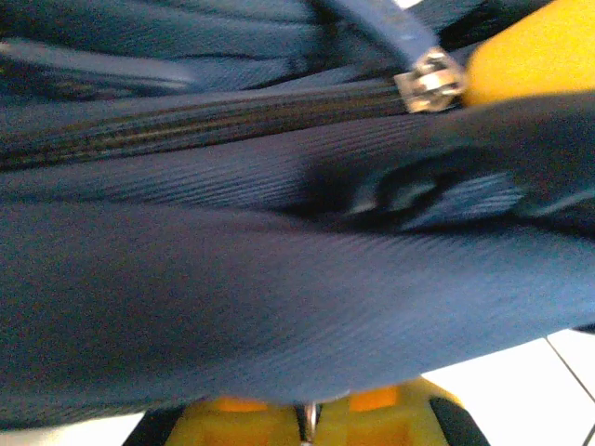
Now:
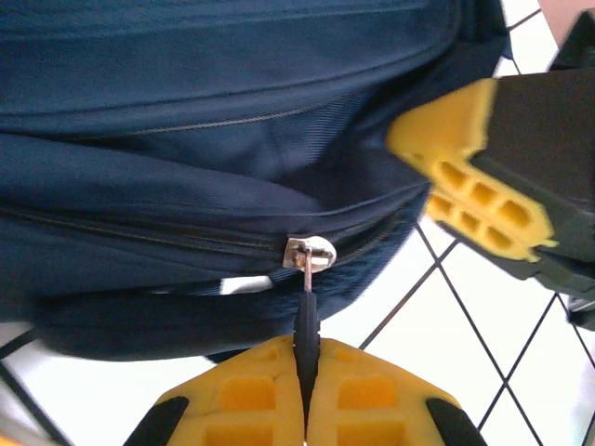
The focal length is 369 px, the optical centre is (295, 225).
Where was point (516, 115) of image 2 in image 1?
out of view
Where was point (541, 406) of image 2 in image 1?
out of view
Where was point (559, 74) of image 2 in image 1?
moved
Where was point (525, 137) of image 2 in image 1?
out of view
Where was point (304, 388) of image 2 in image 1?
on the gripper
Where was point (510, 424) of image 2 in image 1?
out of view
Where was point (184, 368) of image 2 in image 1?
out of view
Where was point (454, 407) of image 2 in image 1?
on the gripper
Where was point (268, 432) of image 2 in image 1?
on the gripper
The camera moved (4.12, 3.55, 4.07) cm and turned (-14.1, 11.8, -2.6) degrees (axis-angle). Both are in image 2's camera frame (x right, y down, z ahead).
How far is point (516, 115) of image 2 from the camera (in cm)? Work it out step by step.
In image 1: out of view, so can't triangulate
Depth ≈ 11.5 cm
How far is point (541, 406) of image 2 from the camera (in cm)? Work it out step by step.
In image 1: out of view, so can't triangulate
Depth ≈ 26.5 cm
